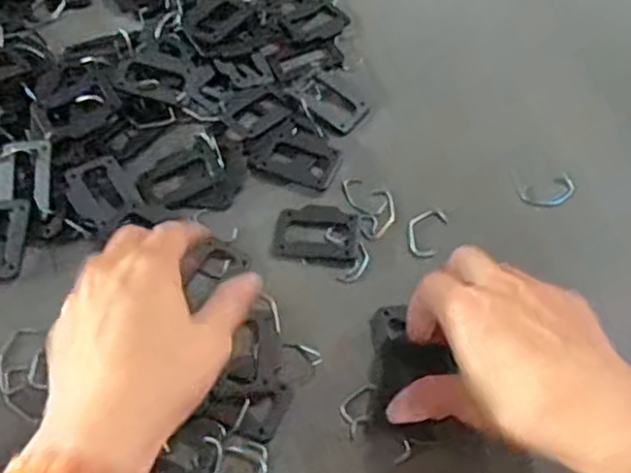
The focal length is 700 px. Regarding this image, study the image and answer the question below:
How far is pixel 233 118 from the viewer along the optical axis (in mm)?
478

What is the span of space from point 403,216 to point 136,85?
20.2cm

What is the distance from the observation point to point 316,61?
511 millimetres

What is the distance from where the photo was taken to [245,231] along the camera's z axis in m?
0.432

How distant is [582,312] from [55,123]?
0.343 meters

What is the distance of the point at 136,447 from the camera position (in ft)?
0.831

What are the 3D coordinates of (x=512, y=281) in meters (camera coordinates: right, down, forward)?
(0.091, 0.021, 0.322)

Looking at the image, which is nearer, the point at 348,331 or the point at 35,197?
the point at 348,331

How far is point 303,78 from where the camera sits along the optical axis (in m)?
0.501

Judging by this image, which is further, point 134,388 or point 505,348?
point 505,348

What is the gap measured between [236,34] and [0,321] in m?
0.259

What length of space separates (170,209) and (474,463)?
0.232m

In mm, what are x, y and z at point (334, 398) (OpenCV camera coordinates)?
(10, 86, 372)

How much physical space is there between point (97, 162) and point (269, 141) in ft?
0.370

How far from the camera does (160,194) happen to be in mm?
446

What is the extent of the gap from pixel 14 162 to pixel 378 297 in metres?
0.244

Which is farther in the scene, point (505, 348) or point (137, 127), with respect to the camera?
point (137, 127)

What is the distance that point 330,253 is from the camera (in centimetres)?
42.2

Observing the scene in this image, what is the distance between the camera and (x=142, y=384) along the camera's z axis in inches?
10.50

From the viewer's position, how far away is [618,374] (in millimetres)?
285

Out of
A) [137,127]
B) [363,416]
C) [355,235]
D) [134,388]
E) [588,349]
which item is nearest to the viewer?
[134,388]

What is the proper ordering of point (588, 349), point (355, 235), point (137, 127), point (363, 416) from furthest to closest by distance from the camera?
point (137, 127)
point (355, 235)
point (363, 416)
point (588, 349)

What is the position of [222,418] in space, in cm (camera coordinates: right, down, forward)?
(-4.8, 9.4, 36.4)
